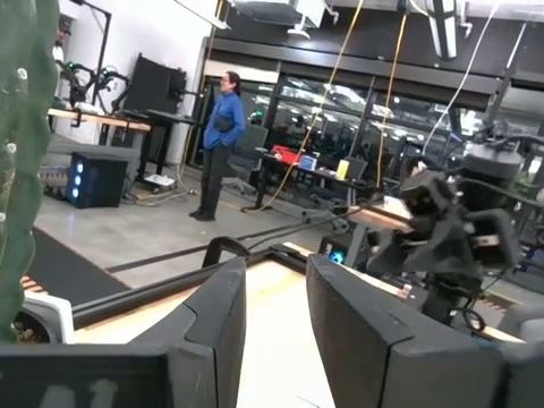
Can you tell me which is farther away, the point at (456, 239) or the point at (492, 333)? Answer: point at (492, 333)
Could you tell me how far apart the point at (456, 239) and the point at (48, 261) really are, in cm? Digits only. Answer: 235.9
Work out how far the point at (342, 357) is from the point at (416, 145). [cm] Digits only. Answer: 446.3
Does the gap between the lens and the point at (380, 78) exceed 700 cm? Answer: no
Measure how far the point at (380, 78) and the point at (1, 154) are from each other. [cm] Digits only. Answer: 473.3
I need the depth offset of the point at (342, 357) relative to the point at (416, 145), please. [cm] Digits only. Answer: -412.3
